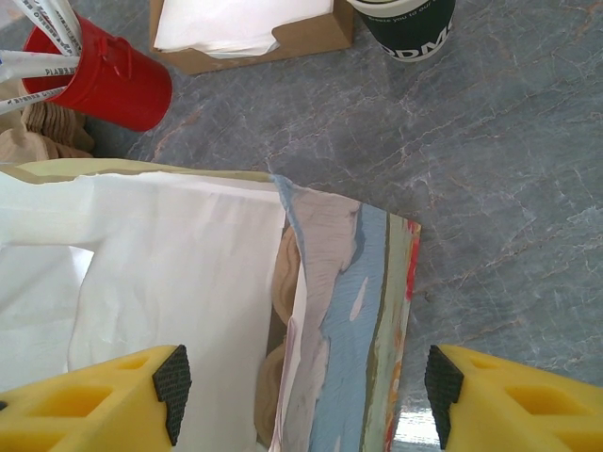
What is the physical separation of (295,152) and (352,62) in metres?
0.103

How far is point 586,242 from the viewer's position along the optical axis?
27.4 cm

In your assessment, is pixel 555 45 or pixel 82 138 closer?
pixel 555 45

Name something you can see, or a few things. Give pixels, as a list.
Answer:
- bag [188, 254]

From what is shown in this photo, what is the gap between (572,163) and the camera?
28.0cm

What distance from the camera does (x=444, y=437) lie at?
8.4cm

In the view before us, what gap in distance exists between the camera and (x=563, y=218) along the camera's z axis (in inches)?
11.06

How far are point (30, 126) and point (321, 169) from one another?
0.326m

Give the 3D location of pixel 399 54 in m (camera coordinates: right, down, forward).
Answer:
(0.081, -0.145, 0.314)

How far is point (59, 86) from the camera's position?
1.305ft

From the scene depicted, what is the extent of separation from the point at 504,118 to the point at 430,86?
0.068 metres

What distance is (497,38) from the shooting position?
1.004ft

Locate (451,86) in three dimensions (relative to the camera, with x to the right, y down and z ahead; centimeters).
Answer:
(12.7, -11.9, 31.9)

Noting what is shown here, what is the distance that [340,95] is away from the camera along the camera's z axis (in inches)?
14.14

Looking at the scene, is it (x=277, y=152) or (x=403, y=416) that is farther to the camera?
(x=277, y=152)

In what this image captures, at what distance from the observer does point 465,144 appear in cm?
31.2

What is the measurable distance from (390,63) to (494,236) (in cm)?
18.1

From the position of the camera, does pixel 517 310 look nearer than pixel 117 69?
Yes
